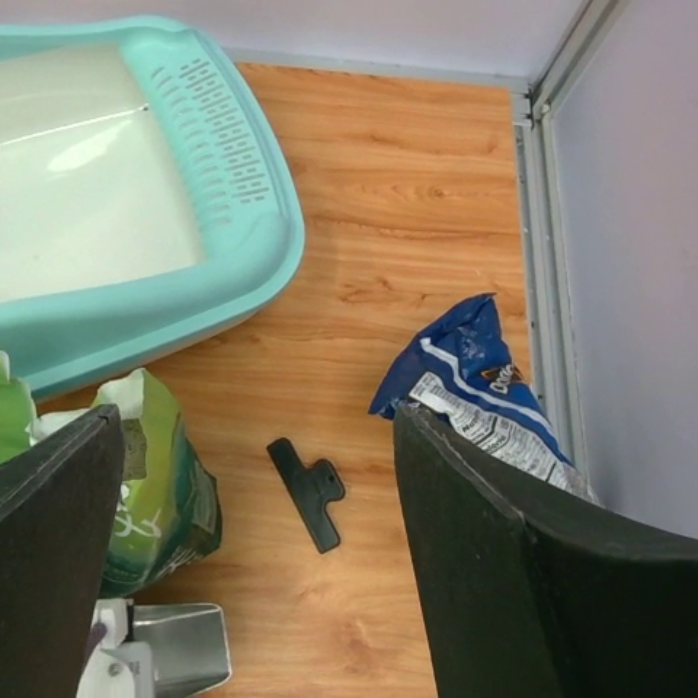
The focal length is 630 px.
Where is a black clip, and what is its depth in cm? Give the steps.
Pixel: (314, 486)
Edge pixels: (294, 500), (338, 477)
Size in the image = sqrt((338 - 294)^2 + (500 - 477)^2) = 50 px
Actual size ≈ 4.2 cm
Depth = focal length * actual size / size in the image = 630 * 4.2 / 50 = 52.9 cm
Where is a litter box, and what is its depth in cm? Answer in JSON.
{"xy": [10, 188], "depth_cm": 63.3}
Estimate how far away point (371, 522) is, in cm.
53.0
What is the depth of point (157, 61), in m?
0.570
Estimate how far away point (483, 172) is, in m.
0.667
